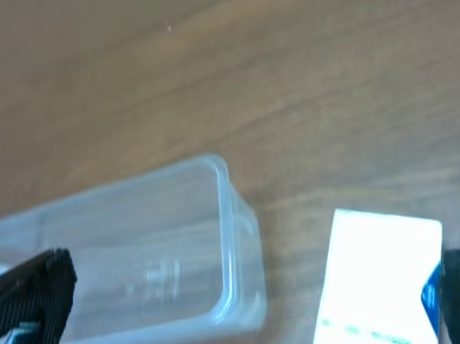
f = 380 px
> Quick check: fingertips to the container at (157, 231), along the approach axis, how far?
Around 0.270 meters
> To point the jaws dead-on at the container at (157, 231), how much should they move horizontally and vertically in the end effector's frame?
Left 0.105 meters and down 0.210 meters
